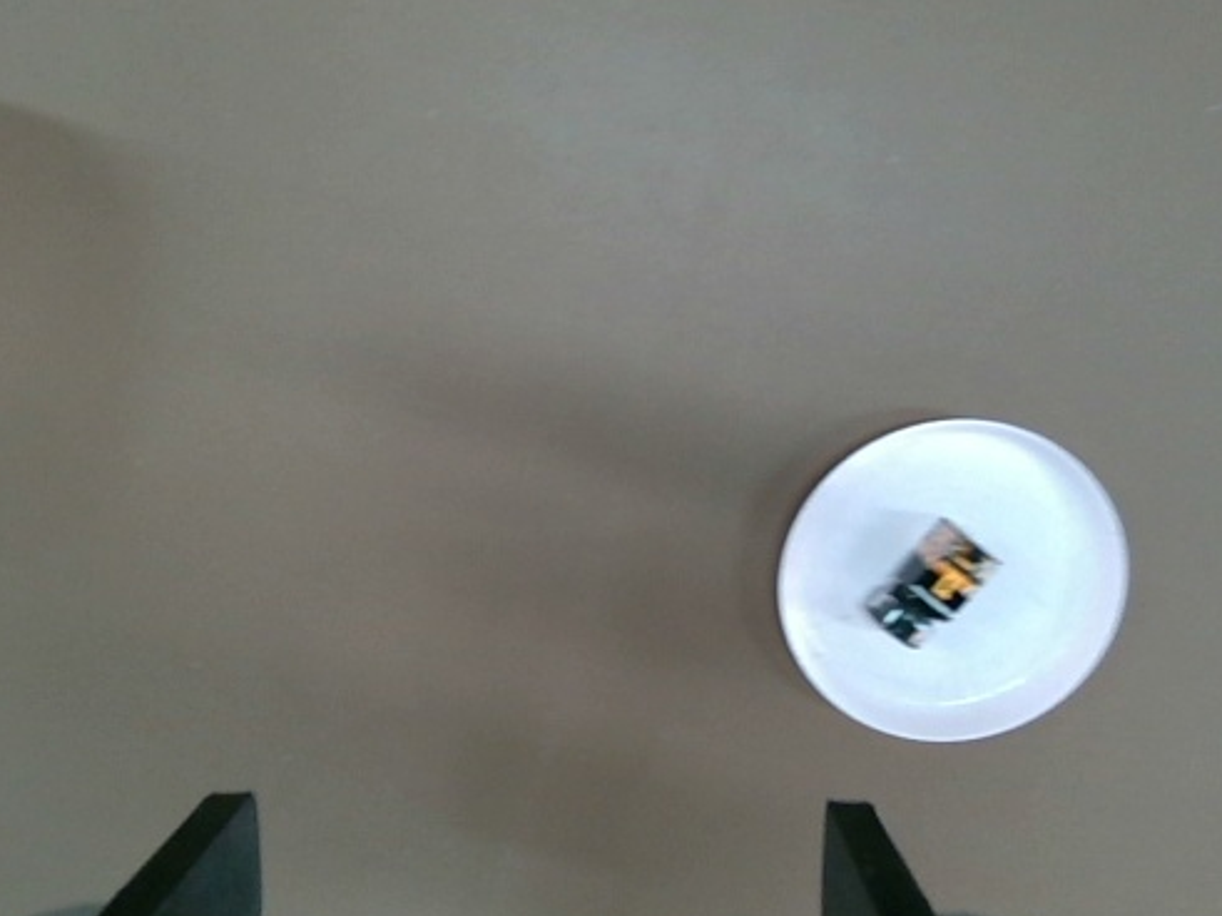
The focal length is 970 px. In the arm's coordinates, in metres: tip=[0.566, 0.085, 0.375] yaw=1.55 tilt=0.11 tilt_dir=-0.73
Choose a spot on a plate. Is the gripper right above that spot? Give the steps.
Plate: at (1009, 655)
Spot straight below the gripper: (634, 448)
Error right in the image ≈ 0.212 m
Error up in the image ≈ -0.119 m
Image right, in the arm's axes = (cos(yaw), sin(yaw)) = (cos(1.55), sin(1.55)) = (0.021, 1.000)
Image up, in the arm's axes = (-sin(yaw), cos(yaw)) = (-1.000, 0.021)
Move = error right × image right + error up × image up = 0.212 × (0.021, 1.000) + (-0.119) × (-1.000, 0.021) = (0.123, 0.210) m
Goal = tip + move = (0.566, 0.085) + (0.123, 0.210) = (0.689, 0.295) m
Distance to move = √(0.123² + 0.210²) = 0.243 m
Lined up (within 0.02 m)? 0.243 ≥ 0.02, so no
